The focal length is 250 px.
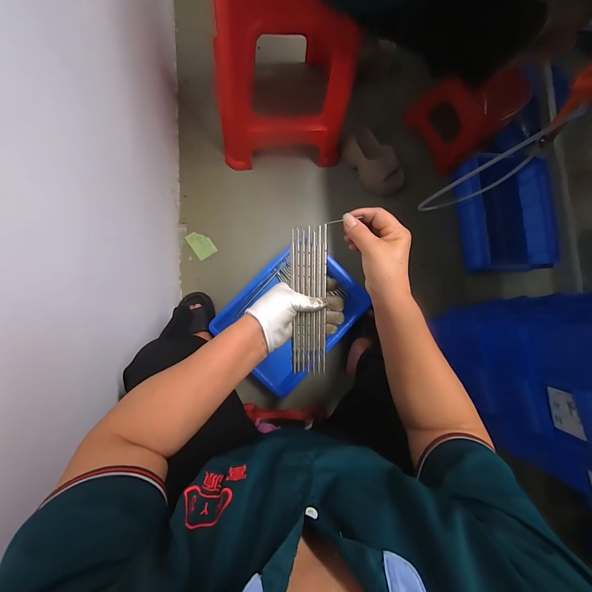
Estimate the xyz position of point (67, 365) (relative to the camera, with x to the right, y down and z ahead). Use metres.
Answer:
(-0.348, 0.106, 0.387)

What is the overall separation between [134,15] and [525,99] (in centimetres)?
110.8

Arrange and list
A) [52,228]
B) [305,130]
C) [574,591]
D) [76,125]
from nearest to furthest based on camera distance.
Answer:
[574,591] → [52,228] → [76,125] → [305,130]

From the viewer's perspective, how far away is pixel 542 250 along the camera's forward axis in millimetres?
935

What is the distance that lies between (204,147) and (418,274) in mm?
967

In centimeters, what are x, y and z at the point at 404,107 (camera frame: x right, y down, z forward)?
(38.4, -67.0, 90.5)

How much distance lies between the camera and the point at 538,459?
515 mm

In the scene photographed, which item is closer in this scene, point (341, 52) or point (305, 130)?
point (341, 52)

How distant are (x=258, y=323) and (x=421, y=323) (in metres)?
0.206

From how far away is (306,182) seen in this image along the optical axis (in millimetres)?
905

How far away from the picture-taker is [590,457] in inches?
16.35

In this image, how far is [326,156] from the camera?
866 millimetres

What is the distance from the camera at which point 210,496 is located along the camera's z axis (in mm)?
218

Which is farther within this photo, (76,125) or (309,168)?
(309,168)

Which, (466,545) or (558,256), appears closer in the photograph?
(466,545)

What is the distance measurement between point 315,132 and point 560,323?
74.8cm

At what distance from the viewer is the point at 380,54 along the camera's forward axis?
898 mm

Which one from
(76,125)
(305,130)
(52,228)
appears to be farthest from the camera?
(305,130)

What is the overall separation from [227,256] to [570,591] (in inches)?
34.59

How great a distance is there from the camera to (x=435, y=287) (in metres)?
1.065

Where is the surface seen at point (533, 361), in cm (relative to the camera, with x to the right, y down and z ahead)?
(43.2, 12.0, 46.4)

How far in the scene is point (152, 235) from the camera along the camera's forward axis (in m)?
0.603

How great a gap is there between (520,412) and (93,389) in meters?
0.814
